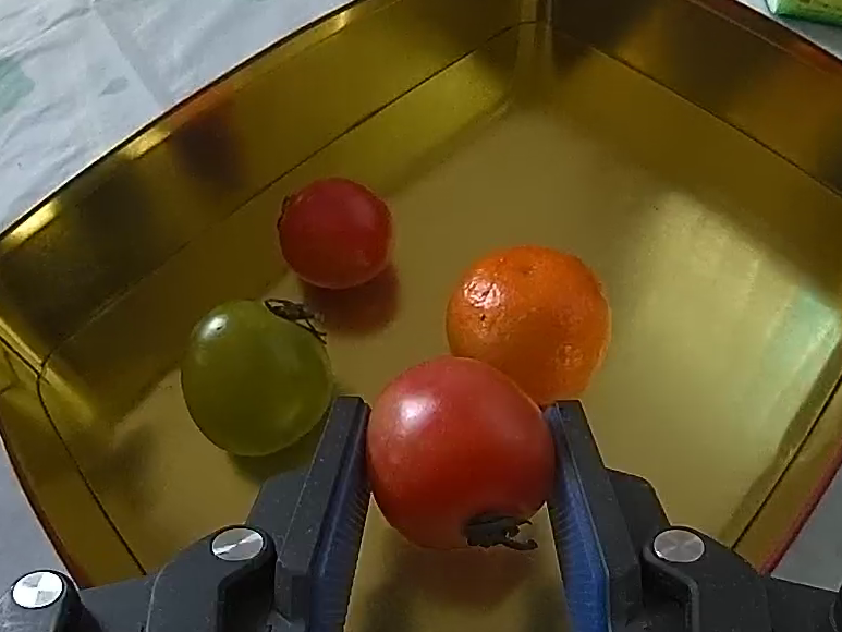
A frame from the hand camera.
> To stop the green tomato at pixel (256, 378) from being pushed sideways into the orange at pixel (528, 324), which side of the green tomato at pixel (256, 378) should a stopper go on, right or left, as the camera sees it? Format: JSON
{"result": "right"}
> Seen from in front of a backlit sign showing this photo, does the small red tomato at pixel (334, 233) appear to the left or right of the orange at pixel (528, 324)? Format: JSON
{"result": "left"}
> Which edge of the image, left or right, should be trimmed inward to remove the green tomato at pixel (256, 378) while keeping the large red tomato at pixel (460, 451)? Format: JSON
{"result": "left"}
